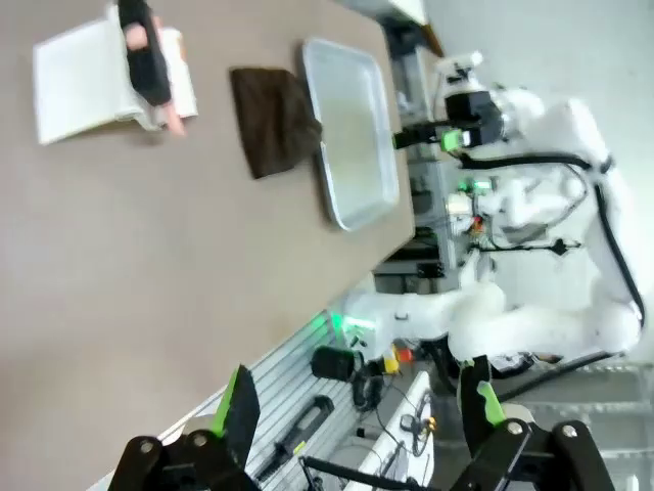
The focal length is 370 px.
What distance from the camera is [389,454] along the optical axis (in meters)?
0.951

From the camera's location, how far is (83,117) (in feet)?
0.875

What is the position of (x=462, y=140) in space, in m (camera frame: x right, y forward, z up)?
(0.205, 0.518, 0.167)

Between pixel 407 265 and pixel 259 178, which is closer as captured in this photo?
pixel 259 178

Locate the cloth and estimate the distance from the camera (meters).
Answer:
(274,122), 0.527 meters

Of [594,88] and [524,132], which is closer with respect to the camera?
[524,132]

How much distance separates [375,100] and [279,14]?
33.7 cm

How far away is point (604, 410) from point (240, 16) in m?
3.990

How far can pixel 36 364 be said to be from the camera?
257 mm

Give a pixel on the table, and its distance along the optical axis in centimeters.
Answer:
(124, 257), 34.8 centimeters

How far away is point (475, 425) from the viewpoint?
9.7cm

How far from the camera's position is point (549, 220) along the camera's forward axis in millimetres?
1880

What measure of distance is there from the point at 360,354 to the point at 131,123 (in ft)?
2.304

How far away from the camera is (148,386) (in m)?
0.362

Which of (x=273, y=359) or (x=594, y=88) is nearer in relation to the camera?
(x=273, y=359)

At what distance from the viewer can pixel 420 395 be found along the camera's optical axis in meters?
1.185

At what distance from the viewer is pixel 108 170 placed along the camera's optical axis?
0.331 meters

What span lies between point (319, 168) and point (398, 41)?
329.5cm

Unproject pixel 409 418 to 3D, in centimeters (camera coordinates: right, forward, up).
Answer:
(26.4, 108.7, -53.6)
